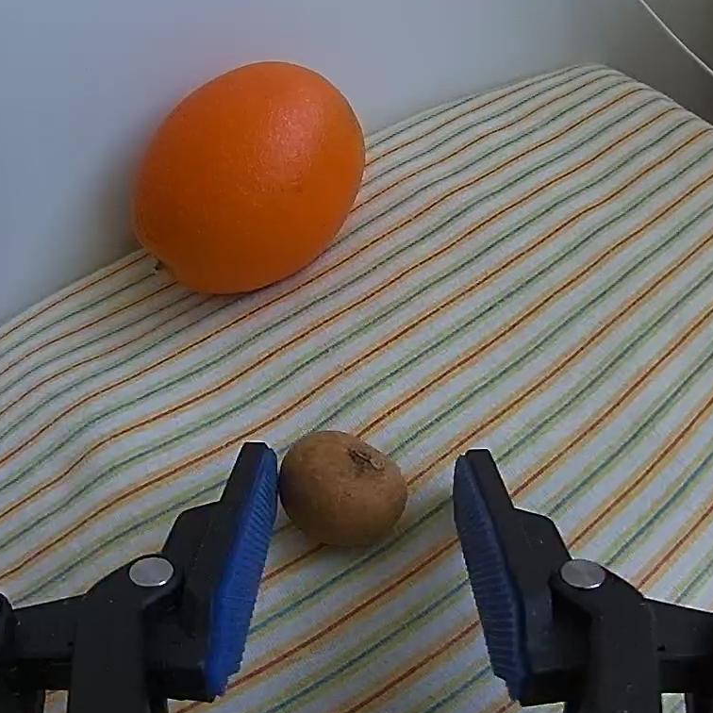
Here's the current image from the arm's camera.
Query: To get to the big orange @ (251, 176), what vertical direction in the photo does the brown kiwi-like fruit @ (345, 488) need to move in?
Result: up
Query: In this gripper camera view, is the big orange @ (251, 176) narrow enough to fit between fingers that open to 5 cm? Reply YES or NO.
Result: NO.
